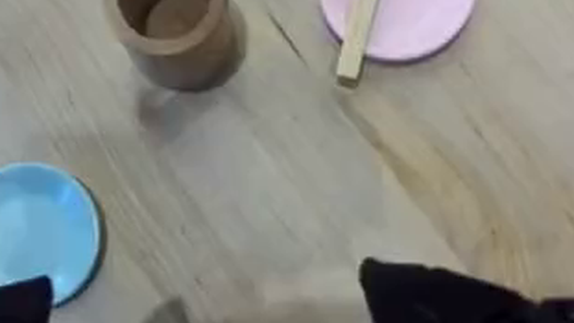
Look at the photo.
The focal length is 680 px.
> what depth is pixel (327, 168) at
36 centimeters
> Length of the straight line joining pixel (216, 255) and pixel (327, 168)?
7 centimeters
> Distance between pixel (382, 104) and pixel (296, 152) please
5 centimeters
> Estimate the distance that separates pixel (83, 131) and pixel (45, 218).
5 centimeters
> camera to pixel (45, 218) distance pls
35 centimeters
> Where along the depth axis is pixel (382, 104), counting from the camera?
36 centimeters
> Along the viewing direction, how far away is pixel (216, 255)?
35 centimeters
